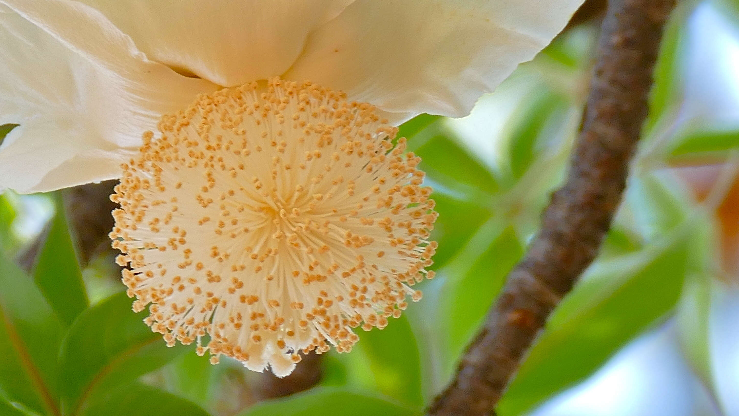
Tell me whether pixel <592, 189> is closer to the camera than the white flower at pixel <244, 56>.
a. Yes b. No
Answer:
b.
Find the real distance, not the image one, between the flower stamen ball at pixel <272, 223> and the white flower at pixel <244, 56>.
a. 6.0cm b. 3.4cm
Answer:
b.
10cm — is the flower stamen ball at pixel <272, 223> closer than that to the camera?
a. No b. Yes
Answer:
a.
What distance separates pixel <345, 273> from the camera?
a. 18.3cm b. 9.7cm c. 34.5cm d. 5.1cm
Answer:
c.
